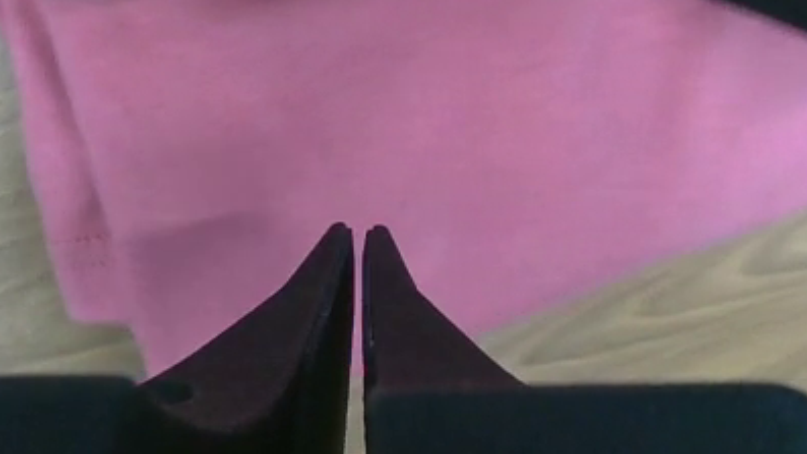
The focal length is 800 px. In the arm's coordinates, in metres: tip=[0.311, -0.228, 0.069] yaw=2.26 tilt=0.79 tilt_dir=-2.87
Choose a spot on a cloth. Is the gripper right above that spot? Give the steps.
Cloth: at (507, 15)
Going straight down, the gripper lands at: (289, 179)
Offset right in the picture ≈ 0.060 m
Offset up in the picture ≈ 0.038 m
Picture right, in the arm's axes = (cos(yaw), sin(yaw)) = (cos(2.26), sin(2.26)) = (-0.636, 0.772)
Picture up, in the arm's axes = (-sin(yaw), cos(yaw)) = (-0.772, -0.636)
Move = offset right × picture right + offset up × picture up = 0.060 × (-0.636, 0.772) + 0.038 × (-0.772, -0.636) = (-0.067, 0.022) m
New position = tip + move = (0.311, -0.228) + (-0.067, 0.022) = (0.244, -0.206) m
Distance to move = √((-0.067)² + 0.022²) = 0.071 m
Lined up (within 0.02 m)? 0.071 ≥ 0.02, so no
